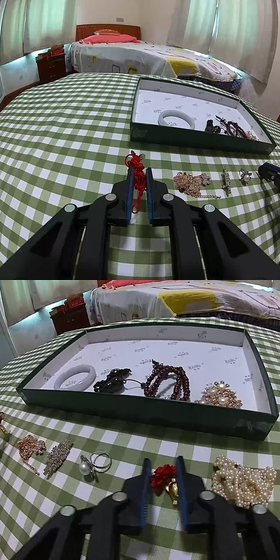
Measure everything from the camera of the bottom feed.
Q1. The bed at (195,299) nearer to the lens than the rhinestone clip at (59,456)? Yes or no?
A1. no

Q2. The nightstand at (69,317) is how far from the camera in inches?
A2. 67.5 inches

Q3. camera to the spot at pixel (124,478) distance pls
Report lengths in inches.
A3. 5.2 inches

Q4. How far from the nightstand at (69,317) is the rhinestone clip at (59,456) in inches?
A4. 85.8 inches

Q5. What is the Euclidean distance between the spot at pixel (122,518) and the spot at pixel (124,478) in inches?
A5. 2.6 inches

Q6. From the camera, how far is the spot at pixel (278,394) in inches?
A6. 6.3 inches

